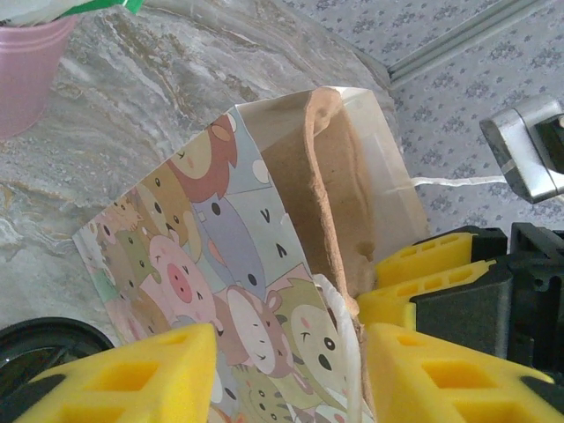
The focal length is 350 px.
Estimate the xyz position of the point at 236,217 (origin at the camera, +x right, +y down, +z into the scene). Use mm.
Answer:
(-23, 2, 159)

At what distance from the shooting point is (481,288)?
0.130m

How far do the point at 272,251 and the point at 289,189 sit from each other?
27 mm

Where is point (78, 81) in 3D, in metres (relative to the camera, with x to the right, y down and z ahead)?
(-0.214, -0.135, 0.353)

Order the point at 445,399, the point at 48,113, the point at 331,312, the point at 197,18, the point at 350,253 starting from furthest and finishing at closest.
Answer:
the point at 197,18 → the point at 48,113 → the point at 350,253 → the point at 331,312 → the point at 445,399

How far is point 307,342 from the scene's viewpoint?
144 mm

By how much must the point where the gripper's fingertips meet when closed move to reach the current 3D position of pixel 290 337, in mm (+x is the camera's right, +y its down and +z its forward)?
(0, 20, 59)

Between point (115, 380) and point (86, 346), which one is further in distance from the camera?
point (86, 346)

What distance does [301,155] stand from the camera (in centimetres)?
12.8

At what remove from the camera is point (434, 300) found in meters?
0.138

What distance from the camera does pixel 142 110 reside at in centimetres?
39.2

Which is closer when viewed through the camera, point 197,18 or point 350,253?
point 350,253

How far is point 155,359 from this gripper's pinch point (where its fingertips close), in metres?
0.037

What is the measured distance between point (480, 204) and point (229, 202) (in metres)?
0.738

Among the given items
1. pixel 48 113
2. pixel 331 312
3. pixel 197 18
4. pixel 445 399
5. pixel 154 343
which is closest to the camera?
pixel 445 399

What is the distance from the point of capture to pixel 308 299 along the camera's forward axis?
0.448 feet

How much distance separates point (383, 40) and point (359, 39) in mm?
62

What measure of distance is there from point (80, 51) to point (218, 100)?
16.8 cm

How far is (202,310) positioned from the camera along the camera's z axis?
0.198 m

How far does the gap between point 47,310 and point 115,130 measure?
188mm

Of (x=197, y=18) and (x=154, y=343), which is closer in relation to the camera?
(x=154, y=343)

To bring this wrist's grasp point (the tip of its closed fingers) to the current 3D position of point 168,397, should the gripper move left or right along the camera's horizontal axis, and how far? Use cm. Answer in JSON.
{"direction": "left", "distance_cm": 2.1}

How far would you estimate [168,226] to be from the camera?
20.6 cm

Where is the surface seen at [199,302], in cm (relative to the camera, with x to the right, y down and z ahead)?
(-5.0, 5.2, 19.8)

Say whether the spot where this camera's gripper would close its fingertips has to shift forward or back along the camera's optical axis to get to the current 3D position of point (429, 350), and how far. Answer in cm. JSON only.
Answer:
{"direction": "back", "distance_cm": 2.0}

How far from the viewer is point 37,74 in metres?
0.239

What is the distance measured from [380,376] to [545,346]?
0.098 meters
